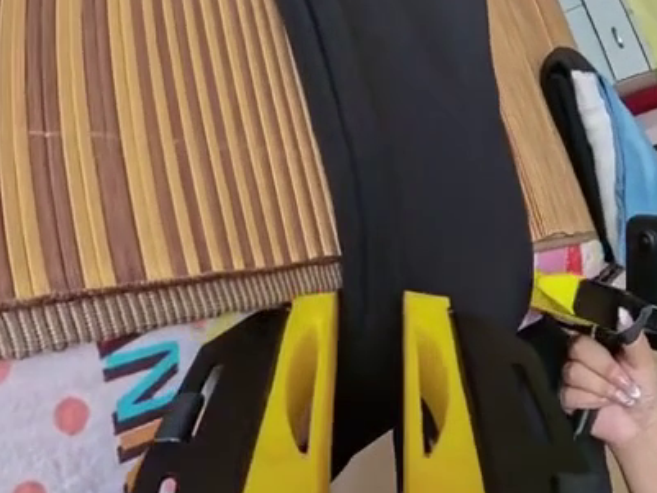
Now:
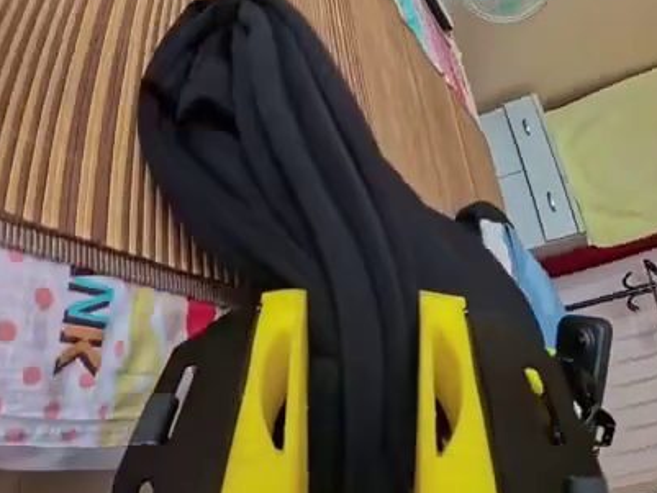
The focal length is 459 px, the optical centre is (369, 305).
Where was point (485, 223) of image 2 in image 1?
[576, 75]
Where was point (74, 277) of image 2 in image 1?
[108, 357]
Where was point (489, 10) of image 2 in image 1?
out of view
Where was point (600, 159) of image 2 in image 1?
out of view
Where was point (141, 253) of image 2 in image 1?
[207, 266]
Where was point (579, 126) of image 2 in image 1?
out of view
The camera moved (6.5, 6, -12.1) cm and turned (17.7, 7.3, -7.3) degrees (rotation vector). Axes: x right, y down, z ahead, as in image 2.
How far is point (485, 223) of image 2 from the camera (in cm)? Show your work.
Same point in image 1: (576, 75)
Lens distortion: too large to triangulate
Depth: about 107.7 cm
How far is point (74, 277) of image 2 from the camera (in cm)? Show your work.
Same point in image 1: (108, 357)
Lens distortion: too large to triangulate
Depth: about 23.4 cm
